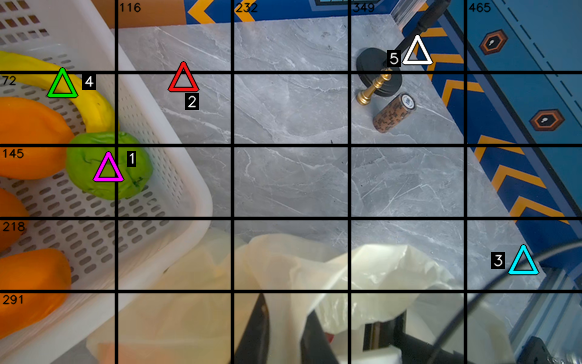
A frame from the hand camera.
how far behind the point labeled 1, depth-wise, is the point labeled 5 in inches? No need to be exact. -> ~16 in
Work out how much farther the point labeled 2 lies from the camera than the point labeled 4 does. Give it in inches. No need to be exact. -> ~4 in
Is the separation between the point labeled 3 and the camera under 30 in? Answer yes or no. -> yes
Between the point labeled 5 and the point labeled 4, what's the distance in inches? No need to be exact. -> ~31 in
